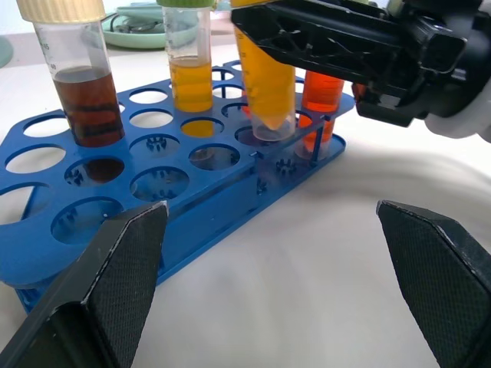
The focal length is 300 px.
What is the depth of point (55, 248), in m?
0.109
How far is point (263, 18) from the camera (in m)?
0.121
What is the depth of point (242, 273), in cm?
15.6
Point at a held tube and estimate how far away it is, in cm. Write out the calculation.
Position in the image: (264, 85)
Edge pixels: (245, 86), (294, 78)
Size in the image = √((294 − 245)² + (86 − 78)²) = 50 px
Physical size ≈ 2.8 cm
Distance = focal length × physical size ÷ size in the image = 300 × 2.8 ÷ 50 = 16.8 cm
